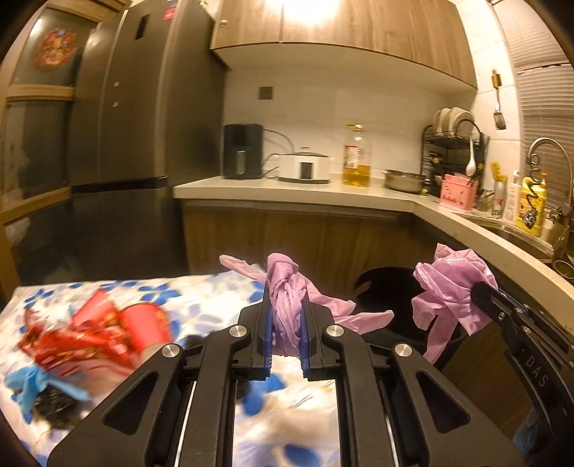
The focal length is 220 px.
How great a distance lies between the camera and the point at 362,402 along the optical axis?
4.4 cm

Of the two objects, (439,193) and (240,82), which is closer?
(439,193)

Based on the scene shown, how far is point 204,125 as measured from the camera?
101.4 cm

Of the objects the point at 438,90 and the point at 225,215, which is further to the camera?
the point at 438,90

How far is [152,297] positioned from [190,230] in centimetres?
56.7

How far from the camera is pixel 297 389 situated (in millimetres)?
229

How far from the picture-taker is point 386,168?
1.255m

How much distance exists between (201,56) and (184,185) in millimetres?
671

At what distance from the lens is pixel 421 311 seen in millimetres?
154

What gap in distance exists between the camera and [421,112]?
1100 mm

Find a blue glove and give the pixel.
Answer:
(32, 384)

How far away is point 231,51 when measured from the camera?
0.848m

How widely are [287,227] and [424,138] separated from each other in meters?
1.120

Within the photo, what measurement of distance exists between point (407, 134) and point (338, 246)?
37.43 inches

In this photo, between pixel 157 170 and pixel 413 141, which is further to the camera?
pixel 413 141

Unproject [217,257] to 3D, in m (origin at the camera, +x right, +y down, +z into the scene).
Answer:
(-0.296, 0.098, 0.928)

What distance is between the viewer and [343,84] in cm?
111.2

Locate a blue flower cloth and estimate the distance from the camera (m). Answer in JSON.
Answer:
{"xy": [215, 298], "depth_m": 0.422}

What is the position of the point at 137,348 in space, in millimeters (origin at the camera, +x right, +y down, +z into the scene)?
(-178, 137, 197)
